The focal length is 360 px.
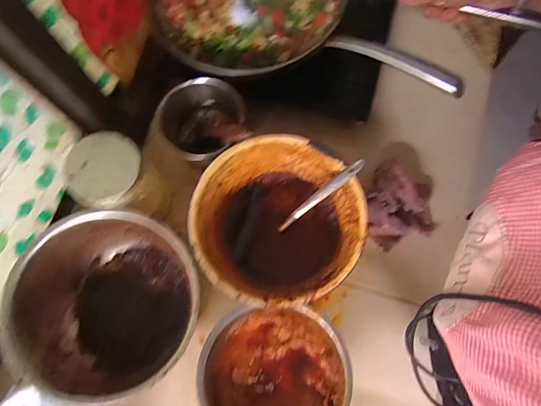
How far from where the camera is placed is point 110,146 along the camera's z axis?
0.520 m

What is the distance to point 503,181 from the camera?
1.123 ft

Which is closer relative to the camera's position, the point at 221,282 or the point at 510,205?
the point at 510,205

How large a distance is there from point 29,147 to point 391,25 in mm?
648

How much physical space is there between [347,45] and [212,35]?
229mm

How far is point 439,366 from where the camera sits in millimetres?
456

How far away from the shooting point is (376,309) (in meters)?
0.581

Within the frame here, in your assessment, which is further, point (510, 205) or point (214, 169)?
point (214, 169)

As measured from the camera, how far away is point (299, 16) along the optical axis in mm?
671

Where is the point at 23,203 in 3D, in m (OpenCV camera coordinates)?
(-0.355, 0.002, 0.539)

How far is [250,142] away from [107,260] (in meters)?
0.311

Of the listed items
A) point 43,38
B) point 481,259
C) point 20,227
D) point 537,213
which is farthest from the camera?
point 20,227

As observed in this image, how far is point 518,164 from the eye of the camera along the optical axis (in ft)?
1.098

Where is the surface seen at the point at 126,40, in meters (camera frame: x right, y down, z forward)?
(-0.243, -0.274, 0.636)

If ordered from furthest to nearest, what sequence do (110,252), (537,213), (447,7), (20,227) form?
(110,252) → (20,227) → (447,7) → (537,213)

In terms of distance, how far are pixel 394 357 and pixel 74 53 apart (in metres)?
0.675

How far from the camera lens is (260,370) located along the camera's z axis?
536mm

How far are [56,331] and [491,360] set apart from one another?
0.580 metres

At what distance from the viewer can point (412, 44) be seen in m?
0.722

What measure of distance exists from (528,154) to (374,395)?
0.419 m

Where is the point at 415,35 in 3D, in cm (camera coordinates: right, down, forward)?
(28.3, -32.6, 70.3)

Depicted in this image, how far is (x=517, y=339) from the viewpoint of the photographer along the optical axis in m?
0.251

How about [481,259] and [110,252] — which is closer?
[481,259]
